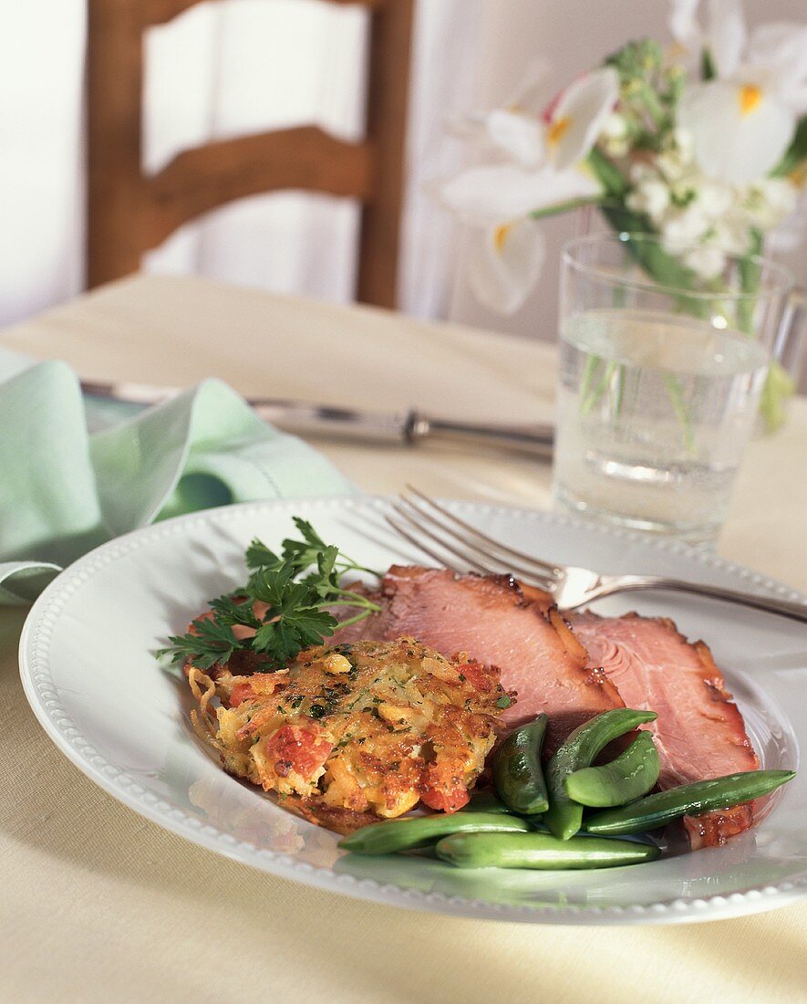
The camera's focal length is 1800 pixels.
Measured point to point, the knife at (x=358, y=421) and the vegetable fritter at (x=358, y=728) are 32.1 cm apart.
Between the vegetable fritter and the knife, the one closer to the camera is the vegetable fritter.
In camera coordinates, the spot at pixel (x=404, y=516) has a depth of 65.3 cm.
